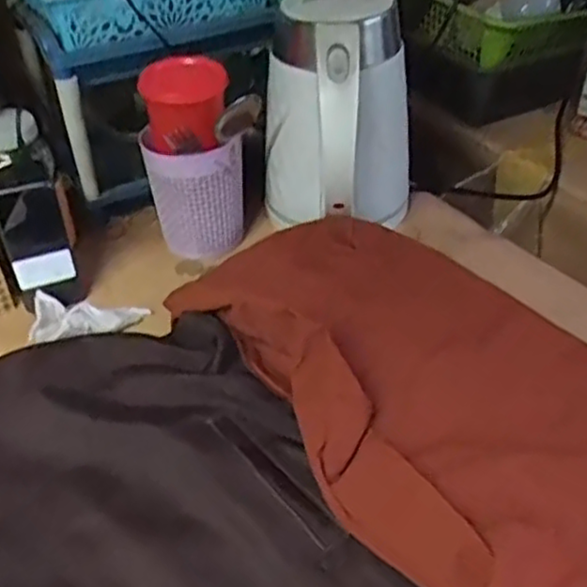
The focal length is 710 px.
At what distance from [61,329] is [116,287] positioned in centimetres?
10.4

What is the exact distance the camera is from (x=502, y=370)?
54.5 cm

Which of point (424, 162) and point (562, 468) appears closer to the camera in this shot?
point (562, 468)

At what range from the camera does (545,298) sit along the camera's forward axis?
0.67 meters

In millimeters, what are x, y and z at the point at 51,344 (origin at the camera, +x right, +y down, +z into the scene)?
(-203, 42, 588)

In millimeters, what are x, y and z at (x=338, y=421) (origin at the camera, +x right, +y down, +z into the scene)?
(32, 92, 510)

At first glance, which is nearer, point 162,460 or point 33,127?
point 162,460

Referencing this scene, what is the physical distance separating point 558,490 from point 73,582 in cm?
31.7

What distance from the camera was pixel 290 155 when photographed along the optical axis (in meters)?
0.69

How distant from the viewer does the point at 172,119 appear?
2.074 ft

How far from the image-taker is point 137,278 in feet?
2.32

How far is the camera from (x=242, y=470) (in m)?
0.50

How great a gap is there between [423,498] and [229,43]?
723mm

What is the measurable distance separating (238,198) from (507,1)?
0.48m

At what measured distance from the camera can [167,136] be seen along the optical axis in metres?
0.62

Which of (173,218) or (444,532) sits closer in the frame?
(444,532)

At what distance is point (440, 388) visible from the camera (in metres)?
0.54

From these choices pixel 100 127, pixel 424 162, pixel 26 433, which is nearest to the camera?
pixel 26 433

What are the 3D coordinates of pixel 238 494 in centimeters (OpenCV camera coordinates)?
(-3.8, 13.9, 48.7)

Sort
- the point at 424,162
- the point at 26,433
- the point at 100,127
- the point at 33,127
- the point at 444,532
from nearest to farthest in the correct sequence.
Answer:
the point at 444,532 < the point at 26,433 < the point at 33,127 < the point at 100,127 < the point at 424,162

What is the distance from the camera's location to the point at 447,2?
91.2cm

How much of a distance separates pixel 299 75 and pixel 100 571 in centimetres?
44.0

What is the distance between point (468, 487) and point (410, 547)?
58 mm
